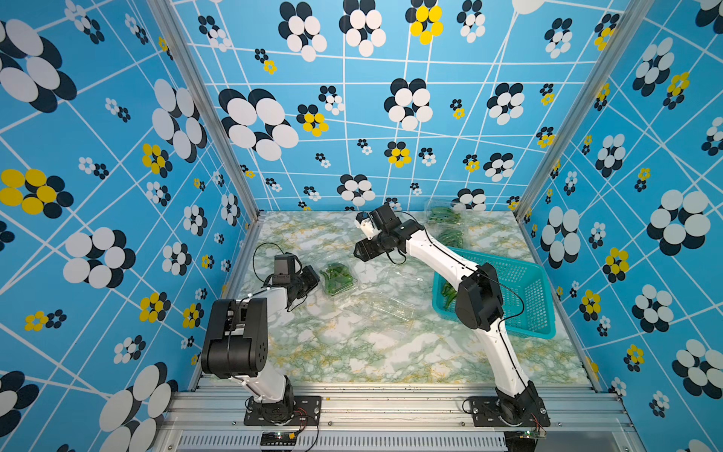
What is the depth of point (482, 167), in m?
1.095
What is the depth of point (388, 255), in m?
0.855
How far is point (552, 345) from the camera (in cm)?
86.6
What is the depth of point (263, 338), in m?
0.504
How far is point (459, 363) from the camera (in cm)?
83.4
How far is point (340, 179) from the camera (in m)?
1.139
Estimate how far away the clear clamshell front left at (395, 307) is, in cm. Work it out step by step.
Real span ≈ 15.8 cm
Endpoints: (374, 297), (416, 317)
Span in the image = sqrt((416 - 374)^2 + (317 - 297)^2) = 47 px
Focal length ≈ 280 px
Depth = focal length * real span / span in the image = 280 * 15.8 / 47 = 94.1 cm
